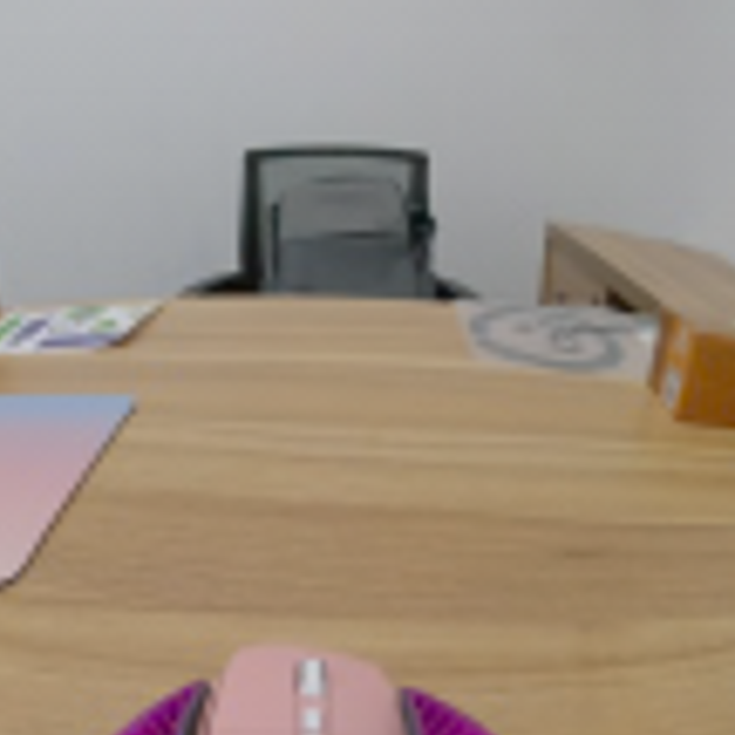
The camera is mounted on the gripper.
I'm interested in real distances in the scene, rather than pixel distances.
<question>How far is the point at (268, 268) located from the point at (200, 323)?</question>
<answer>0.77 metres</answer>
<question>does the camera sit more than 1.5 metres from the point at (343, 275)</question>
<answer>no</answer>
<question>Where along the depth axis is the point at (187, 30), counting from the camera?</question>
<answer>1.49 metres</answer>
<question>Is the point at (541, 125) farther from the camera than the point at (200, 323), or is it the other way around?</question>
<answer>the point at (541, 125)</answer>
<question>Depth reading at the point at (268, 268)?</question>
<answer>1.34 metres</answer>
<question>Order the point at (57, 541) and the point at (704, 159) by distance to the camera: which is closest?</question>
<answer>the point at (57, 541)</answer>
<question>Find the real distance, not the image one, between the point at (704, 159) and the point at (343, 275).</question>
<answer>1.33 metres</answer>
